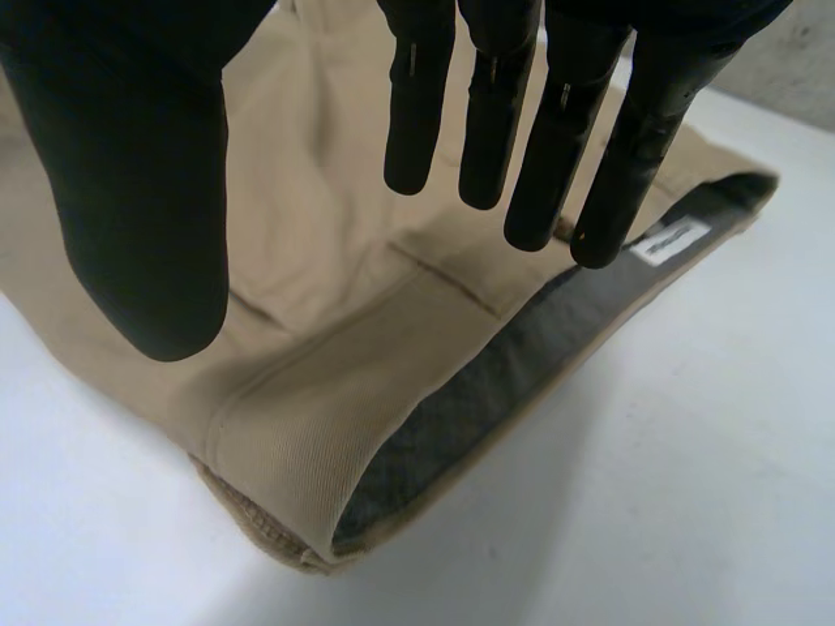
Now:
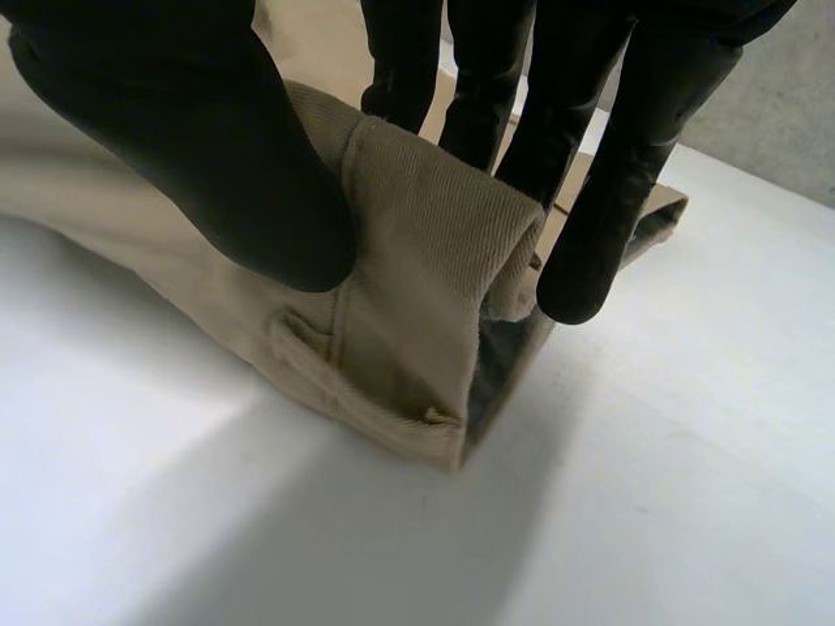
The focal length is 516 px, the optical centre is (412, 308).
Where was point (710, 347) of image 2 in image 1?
[805, 365]
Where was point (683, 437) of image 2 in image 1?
[772, 476]
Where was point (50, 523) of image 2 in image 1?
[138, 575]
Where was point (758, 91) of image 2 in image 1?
out of view
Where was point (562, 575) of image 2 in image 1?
out of view
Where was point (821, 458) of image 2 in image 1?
out of view
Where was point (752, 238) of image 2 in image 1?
out of view
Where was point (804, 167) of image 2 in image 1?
out of view
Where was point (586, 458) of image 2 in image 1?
[662, 502]
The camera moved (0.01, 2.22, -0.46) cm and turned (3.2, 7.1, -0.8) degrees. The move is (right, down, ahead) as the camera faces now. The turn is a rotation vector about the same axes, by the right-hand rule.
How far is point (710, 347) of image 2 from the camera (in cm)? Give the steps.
In image 1: (805, 365)
Lens distortion: small
Without the rotation = (805, 365) rotated by (-3.2, -7.1, 0.8) degrees = (714, 393)
Parallax in y = 393 − 347 = 46 px
Pixels from centre = 393 − 308 = 85 px
Depth = (focal length × move down − pixels from centre × move ahead) / parallax = (516 × 2.22 − 85 × (-0.46)) / 46 = (1145.52 − (-39.1)) / 46 = 1184.62 / 46 = 25.8 cm
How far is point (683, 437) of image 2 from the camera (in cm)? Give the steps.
In image 1: (772, 476)
Lens distortion: small
Without the rotation = (772, 476) rotated by (-3.2, -7.1, 0.8) degrees = (687, 499)
Parallax in y = 499 − 437 = 62 px
Pixels from centre = 499 − 308 = 191 px
Depth = (focal length × move down − pixels from centre × move ahead) / parallax = (516 × 2.22 − 191 × (-0.46)) / 62 = (1145.52 − (-87.86)) / 62 = 1233.38 / 62 = 19.9 cm
